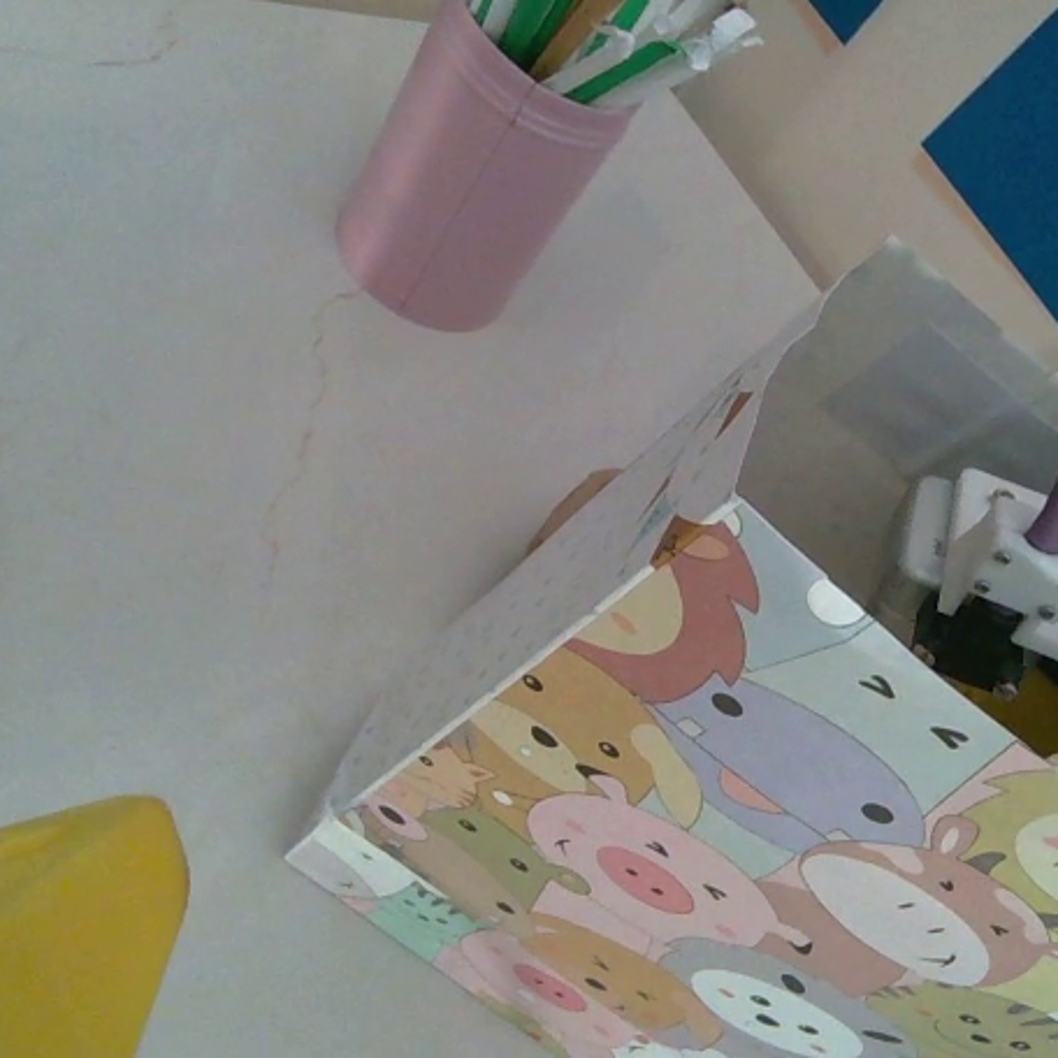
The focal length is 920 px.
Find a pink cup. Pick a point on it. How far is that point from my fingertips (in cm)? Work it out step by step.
Where the fingertips would meet: at (636, 839), depth ≈ 9.4 cm
Pink cup: at (483, 158), depth ≈ 41.8 cm
Ahead = object depth - fingertip depth = 41.8 - 9.4 = 32.4 cm
Right of the fingertips ≈ -6.5 cm
Down from the fingertips ≈ -19.1 cm
Total distance = √(ahead² + right² + down²) = √(32.4² + (-6.5)² + (-19.1)²) = 38.2 cm
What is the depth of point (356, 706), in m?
0.37
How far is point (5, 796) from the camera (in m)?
0.29
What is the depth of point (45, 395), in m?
0.36
